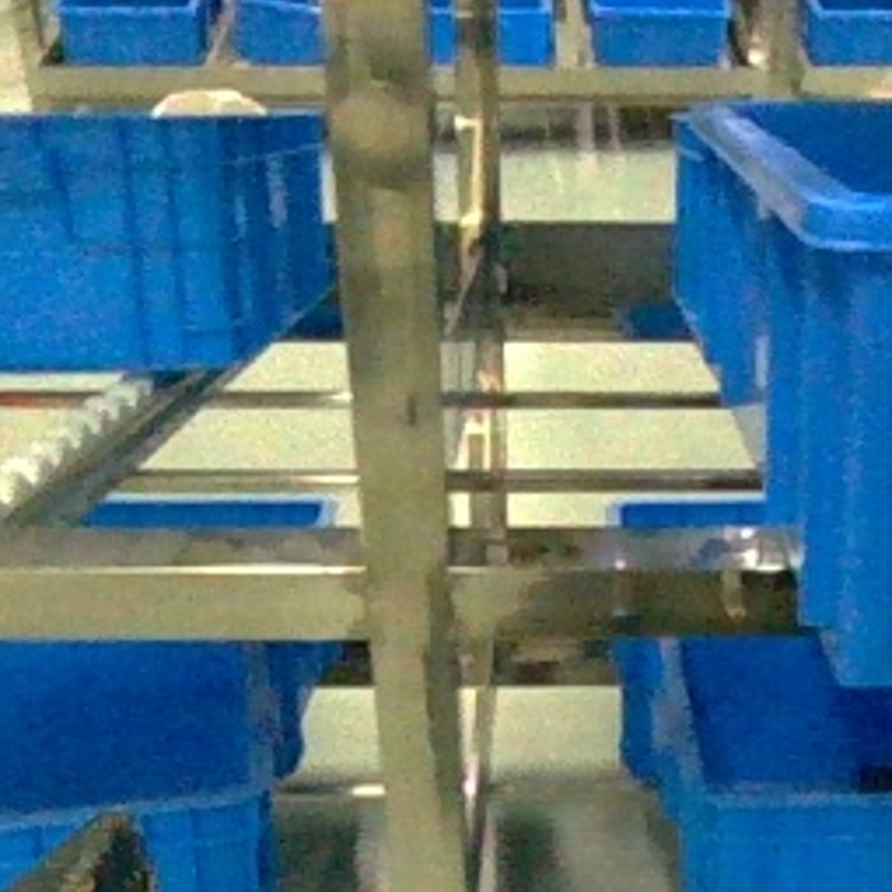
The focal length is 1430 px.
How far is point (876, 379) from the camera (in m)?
0.455
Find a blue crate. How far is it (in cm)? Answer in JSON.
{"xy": [8, 239], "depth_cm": 89.2}
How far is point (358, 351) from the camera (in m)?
0.599
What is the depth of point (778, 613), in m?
0.626
